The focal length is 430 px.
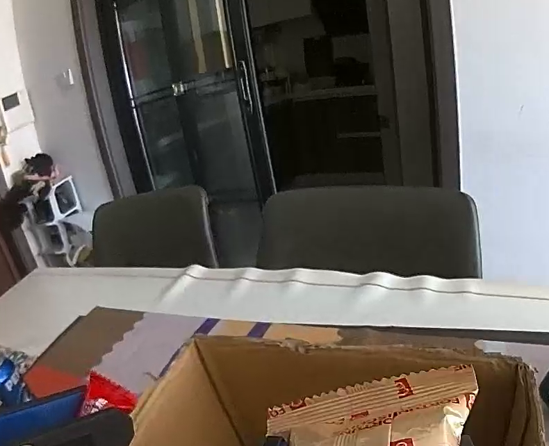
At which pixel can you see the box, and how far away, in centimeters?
(222,402), 31.9 centimeters

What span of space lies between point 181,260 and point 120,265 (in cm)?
18.3

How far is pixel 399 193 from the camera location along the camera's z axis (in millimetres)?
640

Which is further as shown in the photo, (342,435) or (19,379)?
(19,379)

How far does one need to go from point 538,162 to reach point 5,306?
1499 millimetres

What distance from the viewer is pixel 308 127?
3.509m

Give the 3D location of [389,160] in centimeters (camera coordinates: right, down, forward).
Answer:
(42.8, -24.9, 160.1)

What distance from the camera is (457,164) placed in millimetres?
1211

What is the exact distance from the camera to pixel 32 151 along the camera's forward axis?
82.84 inches

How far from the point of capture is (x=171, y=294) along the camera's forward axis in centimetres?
71.7

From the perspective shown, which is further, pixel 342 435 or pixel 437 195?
pixel 437 195

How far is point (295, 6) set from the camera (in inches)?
131.15

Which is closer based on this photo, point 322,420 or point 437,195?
point 322,420

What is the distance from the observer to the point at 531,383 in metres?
0.184

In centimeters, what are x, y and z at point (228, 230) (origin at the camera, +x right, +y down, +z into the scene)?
(-20.6, 2.8, 191.6)

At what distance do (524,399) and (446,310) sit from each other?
332 millimetres

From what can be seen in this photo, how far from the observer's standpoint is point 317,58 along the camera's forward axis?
11.395ft

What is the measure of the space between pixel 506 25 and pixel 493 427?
114.0cm
